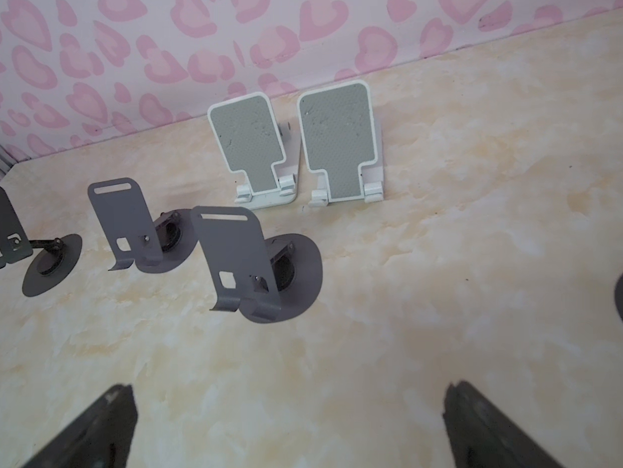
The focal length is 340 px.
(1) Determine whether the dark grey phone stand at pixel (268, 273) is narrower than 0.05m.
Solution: No.
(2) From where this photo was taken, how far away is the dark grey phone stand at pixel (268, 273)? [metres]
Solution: Somewhere near 0.24m.
